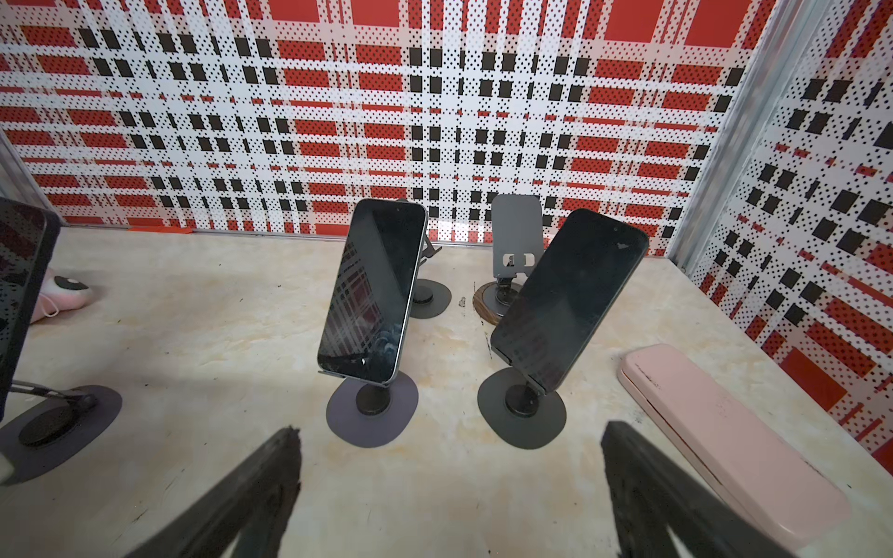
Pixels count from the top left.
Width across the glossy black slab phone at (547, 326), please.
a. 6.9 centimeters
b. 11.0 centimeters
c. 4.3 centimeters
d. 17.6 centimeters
a
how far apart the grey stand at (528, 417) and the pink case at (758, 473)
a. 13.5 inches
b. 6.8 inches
b
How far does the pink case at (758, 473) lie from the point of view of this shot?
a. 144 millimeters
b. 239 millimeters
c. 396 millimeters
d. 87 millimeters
b
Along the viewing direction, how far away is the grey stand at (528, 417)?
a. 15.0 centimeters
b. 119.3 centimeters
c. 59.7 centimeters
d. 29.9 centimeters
d
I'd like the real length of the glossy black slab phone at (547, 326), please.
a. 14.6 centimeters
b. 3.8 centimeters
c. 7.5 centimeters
a
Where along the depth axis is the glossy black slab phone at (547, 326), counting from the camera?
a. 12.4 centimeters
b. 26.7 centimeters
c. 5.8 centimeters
b
